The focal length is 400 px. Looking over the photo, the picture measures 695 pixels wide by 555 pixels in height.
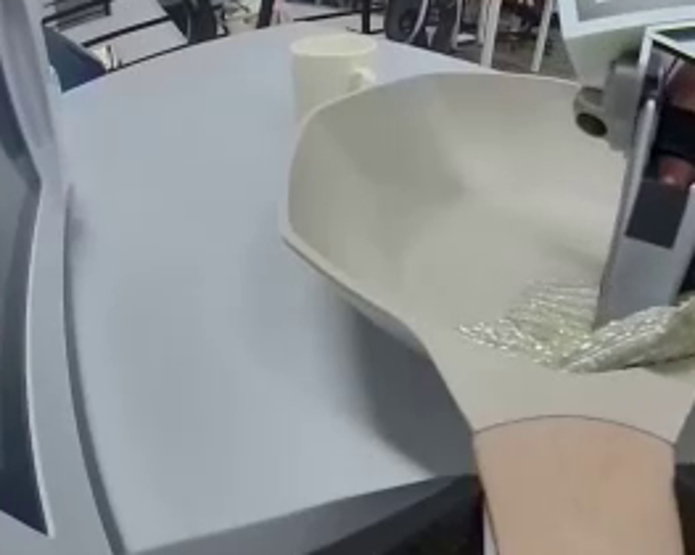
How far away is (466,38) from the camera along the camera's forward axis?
3286 mm

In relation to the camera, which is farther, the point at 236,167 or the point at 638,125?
the point at 236,167

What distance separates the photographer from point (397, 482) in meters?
0.182

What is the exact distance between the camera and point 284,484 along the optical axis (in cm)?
19.5

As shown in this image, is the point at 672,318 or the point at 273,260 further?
the point at 273,260

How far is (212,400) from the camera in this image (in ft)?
0.775

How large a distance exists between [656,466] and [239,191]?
1.222 ft

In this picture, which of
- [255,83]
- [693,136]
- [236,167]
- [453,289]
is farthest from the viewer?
[255,83]

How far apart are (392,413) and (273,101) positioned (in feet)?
1.468

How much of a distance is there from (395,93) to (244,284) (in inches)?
6.58

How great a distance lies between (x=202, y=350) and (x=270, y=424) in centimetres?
7.0

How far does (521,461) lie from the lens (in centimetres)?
8.6

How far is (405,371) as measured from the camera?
225 millimetres

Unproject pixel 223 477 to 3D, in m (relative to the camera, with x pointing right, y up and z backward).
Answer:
(-0.066, -0.094, -0.204)

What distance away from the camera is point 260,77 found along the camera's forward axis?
0.604m

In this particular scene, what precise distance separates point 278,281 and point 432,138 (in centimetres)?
15.4

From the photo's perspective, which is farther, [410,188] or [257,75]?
[257,75]

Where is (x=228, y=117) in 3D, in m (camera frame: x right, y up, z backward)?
(-0.150, 0.183, -0.504)

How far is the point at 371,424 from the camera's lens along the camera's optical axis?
20.7 cm

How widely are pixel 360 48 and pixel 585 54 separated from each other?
0.312m

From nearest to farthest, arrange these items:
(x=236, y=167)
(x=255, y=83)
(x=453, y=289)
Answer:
1. (x=453, y=289)
2. (x=236, y=167)
3. (x=255, y=83)

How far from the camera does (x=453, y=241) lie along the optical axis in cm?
28.9

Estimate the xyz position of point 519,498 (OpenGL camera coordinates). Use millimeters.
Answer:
(34, -52, -80)
